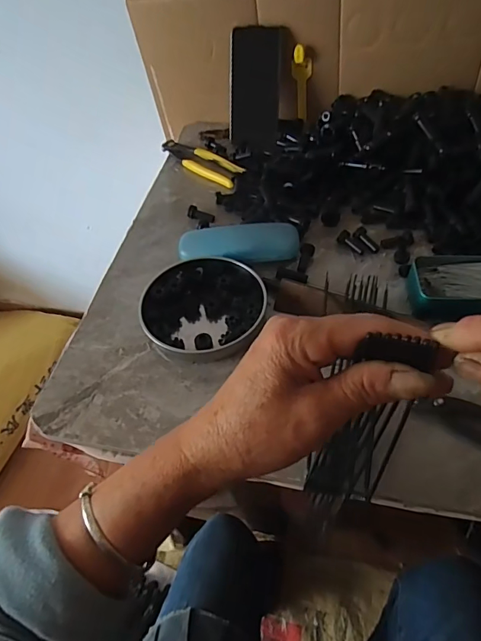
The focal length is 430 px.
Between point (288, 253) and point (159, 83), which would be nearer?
point (288, 253)

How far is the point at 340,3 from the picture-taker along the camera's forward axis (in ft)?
2.085

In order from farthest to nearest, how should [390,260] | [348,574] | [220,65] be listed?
[348,574] > [220,65] > [390,260]

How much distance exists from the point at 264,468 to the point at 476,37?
0.713 m

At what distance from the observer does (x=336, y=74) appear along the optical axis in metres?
0.708

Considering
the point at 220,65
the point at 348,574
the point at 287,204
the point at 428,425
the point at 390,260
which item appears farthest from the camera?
the point at 348,574

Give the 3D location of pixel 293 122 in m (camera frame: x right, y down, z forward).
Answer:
(0.093, -0.345, 0.759)

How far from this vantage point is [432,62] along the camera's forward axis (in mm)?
653

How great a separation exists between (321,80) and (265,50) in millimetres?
106

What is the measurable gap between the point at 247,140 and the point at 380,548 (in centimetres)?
95.6

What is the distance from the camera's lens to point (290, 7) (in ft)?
2.138

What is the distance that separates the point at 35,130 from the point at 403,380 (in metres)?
1.393

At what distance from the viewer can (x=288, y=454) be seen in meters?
0.210

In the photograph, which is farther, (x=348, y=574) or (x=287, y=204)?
(x=348, y=574)

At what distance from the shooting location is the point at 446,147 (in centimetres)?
60.8

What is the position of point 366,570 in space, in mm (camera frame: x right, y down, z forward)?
(297, 588, 1023)

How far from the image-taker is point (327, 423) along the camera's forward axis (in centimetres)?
20.7

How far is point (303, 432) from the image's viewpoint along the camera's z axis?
0.206 meters

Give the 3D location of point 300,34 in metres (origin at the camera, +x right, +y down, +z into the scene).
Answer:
(0.094, -0.445, 0.676)

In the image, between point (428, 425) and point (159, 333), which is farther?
point (159, 333)

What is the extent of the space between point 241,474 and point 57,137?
1321 mm

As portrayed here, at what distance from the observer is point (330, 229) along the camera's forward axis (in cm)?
59.6

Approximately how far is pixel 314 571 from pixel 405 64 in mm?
1047
